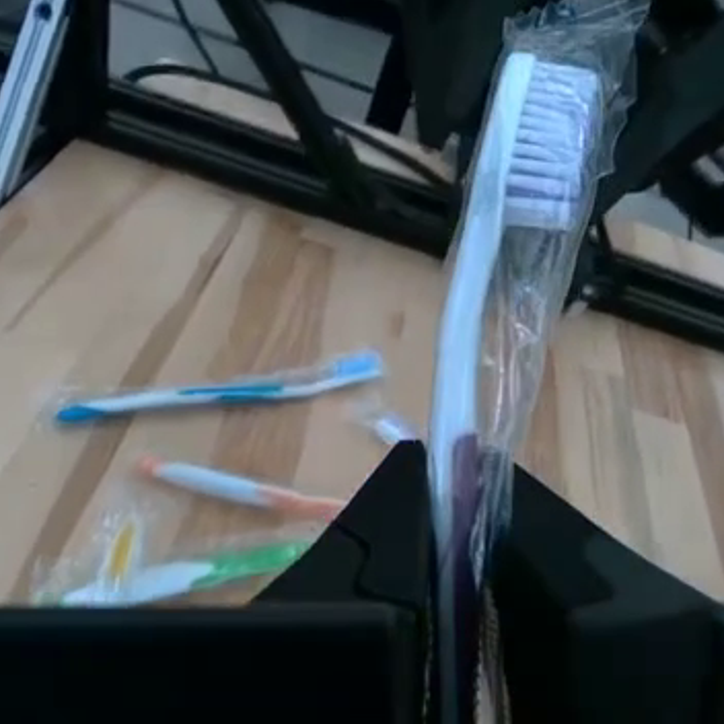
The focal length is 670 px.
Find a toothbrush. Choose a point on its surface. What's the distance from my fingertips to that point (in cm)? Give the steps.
Where the fingertips would meet: at (446, 469), depth ≈ 10.9 cm
Toothbrush: at (348, 371), depth ≈ 41.2 cm
Ahead = object depth − fingertip depth = 41.2 − 10.9 = 30.3 cm
Right of the fingertips ≈ -3.1 cm
Down from the fingertips ≈ -0.9 cm
Straight-line distance = √(ahead² + right² + down²) = √(30.3² + (-3.1)² + (-0.9)²) = 30.5 cm
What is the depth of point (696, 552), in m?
0.403
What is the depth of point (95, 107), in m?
0.495
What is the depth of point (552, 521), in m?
0.076
